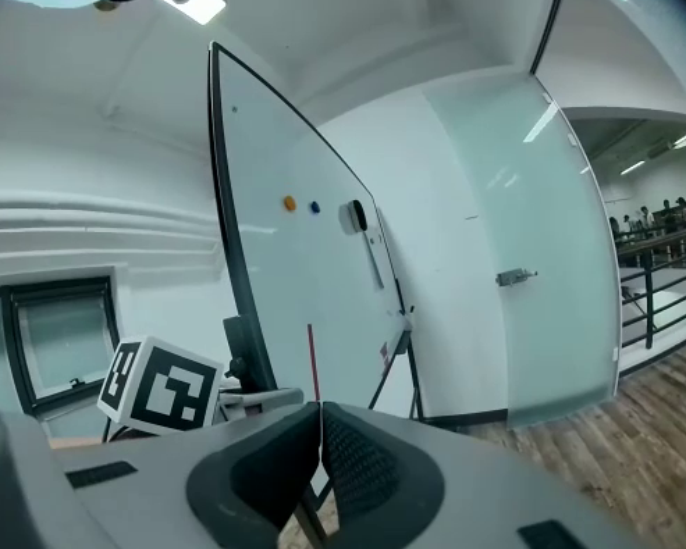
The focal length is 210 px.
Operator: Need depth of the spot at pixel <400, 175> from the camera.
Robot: Its depth is about 137.9 centimeters.
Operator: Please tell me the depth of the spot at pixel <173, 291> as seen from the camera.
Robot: Roughly 156.1 centimeters from the viewpoint.
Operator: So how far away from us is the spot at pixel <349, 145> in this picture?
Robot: Somewhere near 151.7 centimeters.
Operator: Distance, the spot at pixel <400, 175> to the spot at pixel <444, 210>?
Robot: Around 37.8 centimeters, point to point.
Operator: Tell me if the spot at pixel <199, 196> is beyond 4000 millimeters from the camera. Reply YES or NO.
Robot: NO.
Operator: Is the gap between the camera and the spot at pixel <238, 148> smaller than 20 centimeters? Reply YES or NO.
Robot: NO.
